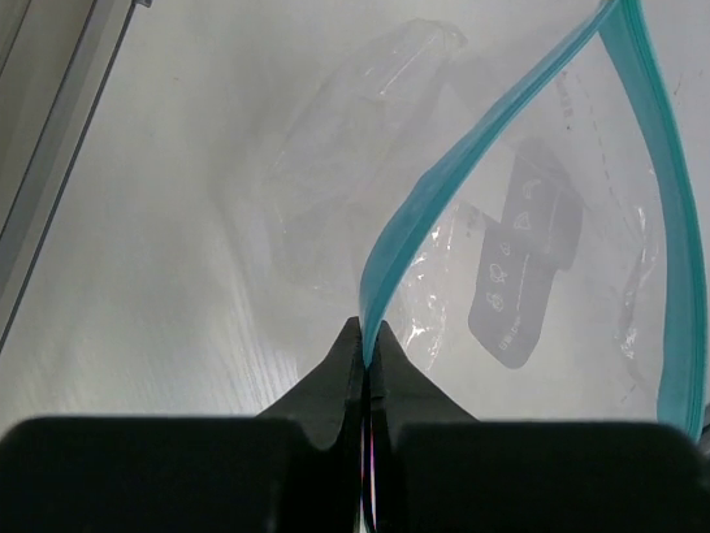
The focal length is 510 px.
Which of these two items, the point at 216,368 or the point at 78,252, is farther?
the point at 216,368

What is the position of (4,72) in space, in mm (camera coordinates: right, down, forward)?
(-173, -96, 256)

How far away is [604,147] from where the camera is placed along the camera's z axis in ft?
1.342

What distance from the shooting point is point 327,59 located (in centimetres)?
32.0

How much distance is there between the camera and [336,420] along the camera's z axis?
0.254 ft

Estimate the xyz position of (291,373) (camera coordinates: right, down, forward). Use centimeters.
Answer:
(-3.8, 6.5, 31.1)

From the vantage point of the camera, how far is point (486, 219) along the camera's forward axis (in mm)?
364

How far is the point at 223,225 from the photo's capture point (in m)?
0.296

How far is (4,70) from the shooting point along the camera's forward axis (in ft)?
0.841

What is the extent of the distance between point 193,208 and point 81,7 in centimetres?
11.7

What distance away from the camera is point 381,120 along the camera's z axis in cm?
33.4

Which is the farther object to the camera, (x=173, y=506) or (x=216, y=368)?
(x=216, y=368)

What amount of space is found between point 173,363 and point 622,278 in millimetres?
355

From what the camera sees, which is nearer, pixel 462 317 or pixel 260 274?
pixel 260 274

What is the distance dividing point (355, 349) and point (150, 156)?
0.706 ft

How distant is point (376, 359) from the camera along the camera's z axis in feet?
0.358

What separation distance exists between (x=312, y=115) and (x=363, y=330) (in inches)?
8.75
